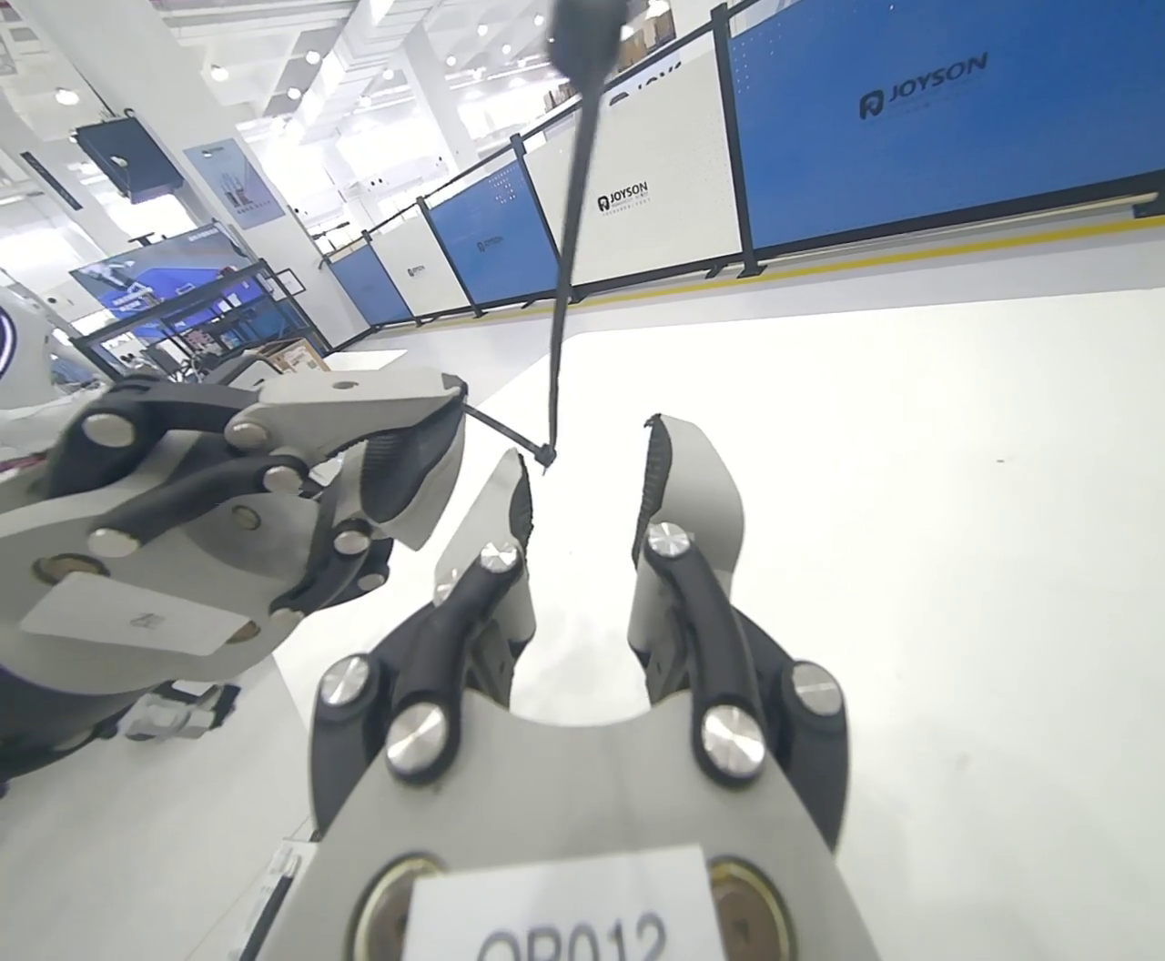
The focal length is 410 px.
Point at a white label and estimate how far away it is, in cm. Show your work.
Pixel: (644, 905)
Opposite edges: (410, 903), (713, 903)
Size in the image = 713 - 410 = 303 px
Actual size ~ 3.2 cm
Distance = focal length * actual size / size in the image = 410 * 3.2 / 303 = 4.3 cm
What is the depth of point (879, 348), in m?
0.379
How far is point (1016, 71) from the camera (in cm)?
121.6
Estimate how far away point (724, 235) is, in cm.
196.8
